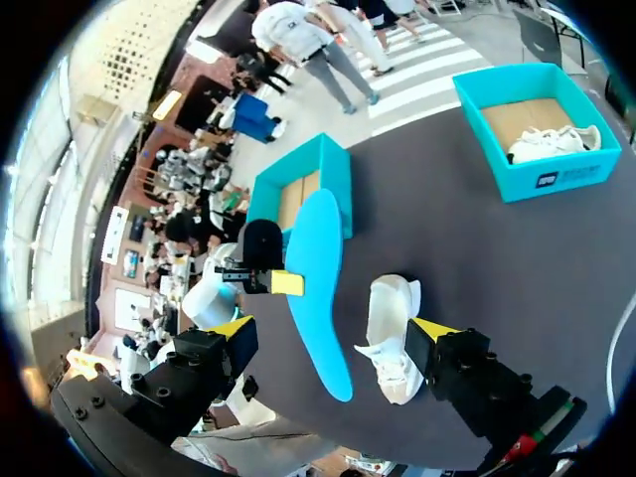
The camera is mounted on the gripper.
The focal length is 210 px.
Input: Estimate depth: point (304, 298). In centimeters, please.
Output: 22cm
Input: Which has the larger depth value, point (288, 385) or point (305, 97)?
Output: point (305, 97)
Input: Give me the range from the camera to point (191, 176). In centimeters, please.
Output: 368cm
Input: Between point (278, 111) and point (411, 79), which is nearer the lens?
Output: point (411, 79)
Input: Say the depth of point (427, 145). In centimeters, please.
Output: 49cm
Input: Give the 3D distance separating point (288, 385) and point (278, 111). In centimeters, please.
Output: 403cm
